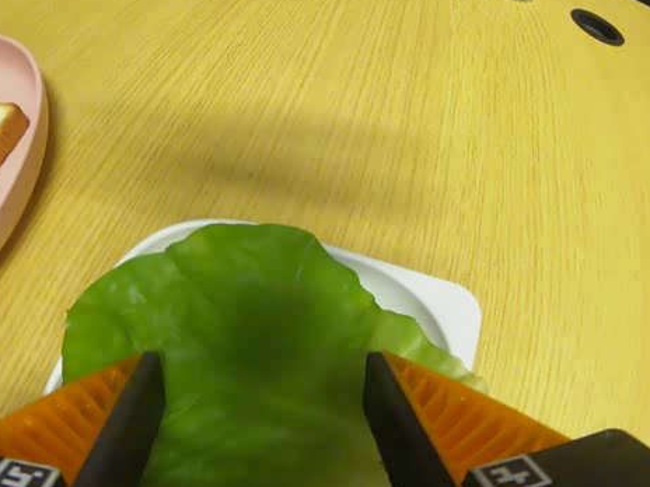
Q1. Range to the spot at (308, 246)? I need it in millimeters.
A1. about 161 mm

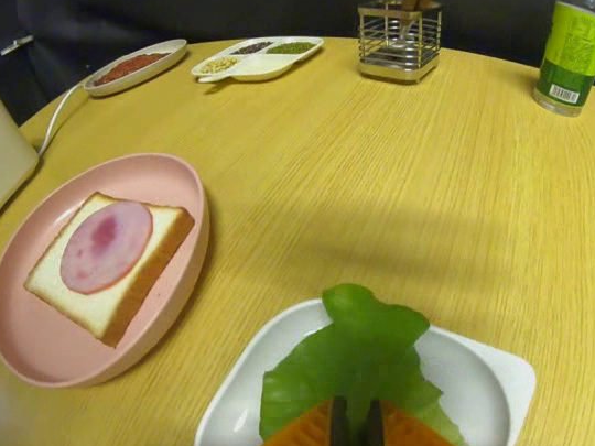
Q2. Range to the white tray near (496, 382)? I need it in millimeters.
A2. about 140 mm

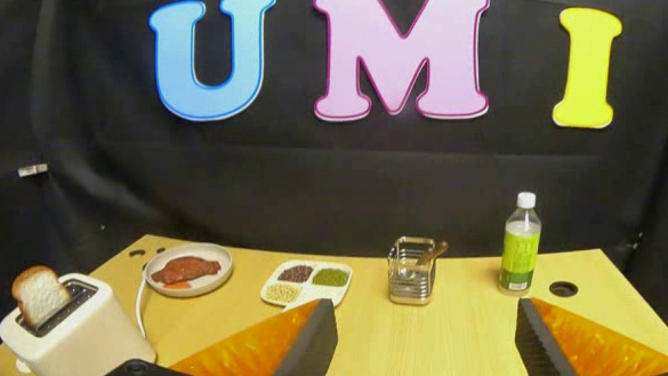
Q3. Range to the table near (425, 369)? I need it in millimeters.
A3. about 470 mm

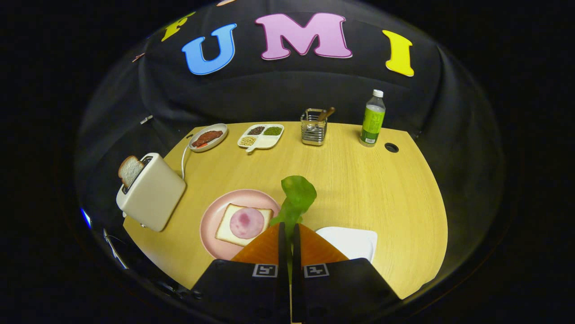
Q4. Range to the table near (381, 189)? I need it in millimeters.
A4. about 333 mm

